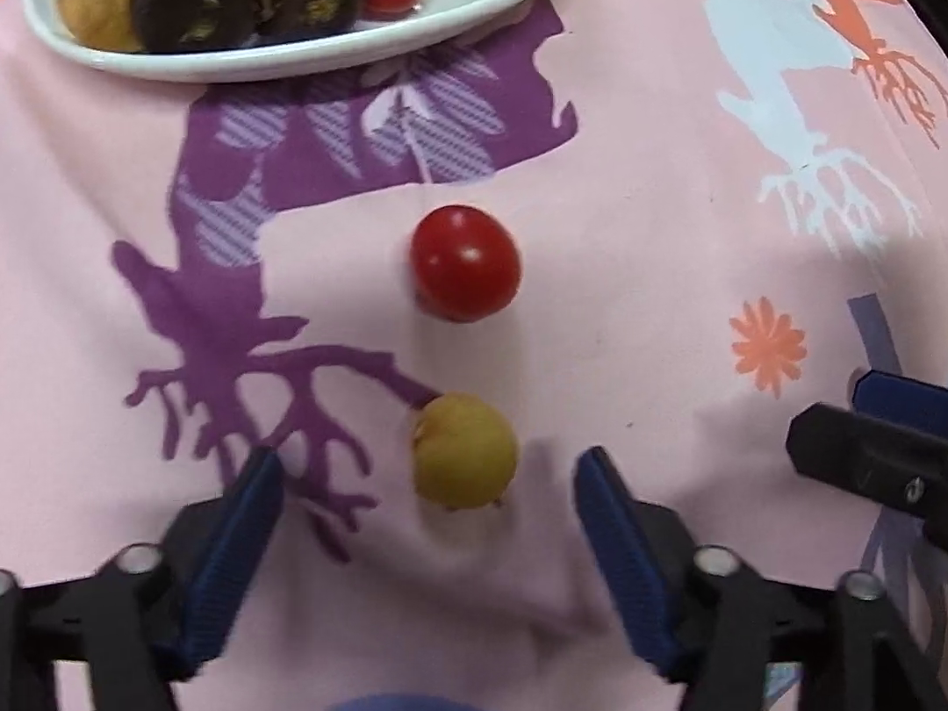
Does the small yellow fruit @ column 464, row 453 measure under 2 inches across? Yes
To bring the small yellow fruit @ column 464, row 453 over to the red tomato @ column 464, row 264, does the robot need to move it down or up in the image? Up
